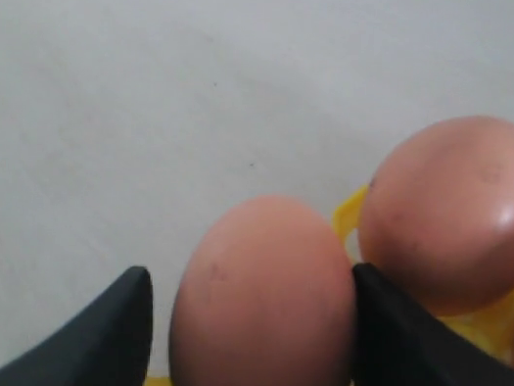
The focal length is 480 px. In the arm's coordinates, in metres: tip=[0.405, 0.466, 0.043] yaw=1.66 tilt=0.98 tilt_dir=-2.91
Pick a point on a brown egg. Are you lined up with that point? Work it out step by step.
Brown egg: pixel (261, 318)
Spot straight below the gripper: (252, 299)
Error right in the picture ~ 0.007 m
Error up in the picture ~ -0.013 m
Picture right, in the arm's axes = (cos(yaw), sin(yaw)) = (cos(1.66), sin(1.66)) = (-0.089, 0.996)
Picture up, in the arm's axes = (-sin(yaw), cos(yaw)) = (-0.996, -0.089)
Move = error right * picture right + error up * picture up = 0.007 * (-0.089, 0.996) + (-0.013) * (-0.996, -0.089) = (0.012, 0.008) m
Goal = tip + move = (0.405, 0.466) + (0.012, 0.008) = (0.417, 0.474) m
Distance to move = sqrt(0.012**2 + 0.008**2) = 0.014 m
Lined up (within 0.02 m)? 0.014 < 0.02, so yes
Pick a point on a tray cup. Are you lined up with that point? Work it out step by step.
Tray cup: pixel (491, 323)
Spot straight below the gripper: (252, 299)
Error right in the picture ~ 0.062 m
Error up in the picture ~ 0.001 m
Picture right, in the arm's axes = (cos(yaw), sin(yaw)) = (cos(1.66), sin(1.66)) = (-0.089, 0.996)
Picture up, in the arm's axes = (-sin(yaw), cos(yaw)) = (-0.996, -0.089)
Move = error right * picture right + error up * picture up = 0.062 * (-0.089, 0.996) + 0.001 * (-0.996, -0.089) = (-0.007, 0.062) m
Goal = tip + move = (0.405, 0.466) + (-0.007, 0.062) = (0.398, 0.528) m
Distance to move = sqrt((-0.007)**2 + 0.062**2) = 0.062 m
Lined up (within 0.02 m)? 0.062 >= 0.02, so no
